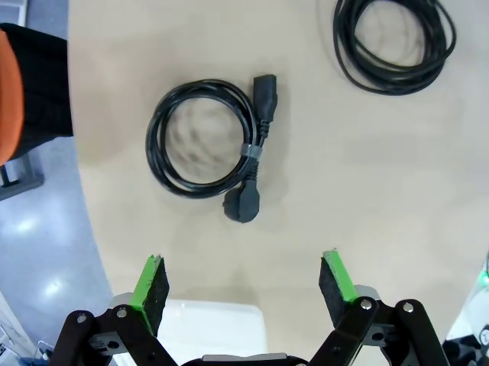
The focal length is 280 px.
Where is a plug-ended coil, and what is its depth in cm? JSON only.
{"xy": [251, 149], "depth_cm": 25.0}
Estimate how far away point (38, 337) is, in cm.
227.4
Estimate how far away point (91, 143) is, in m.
0.32
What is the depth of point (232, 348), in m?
0.28
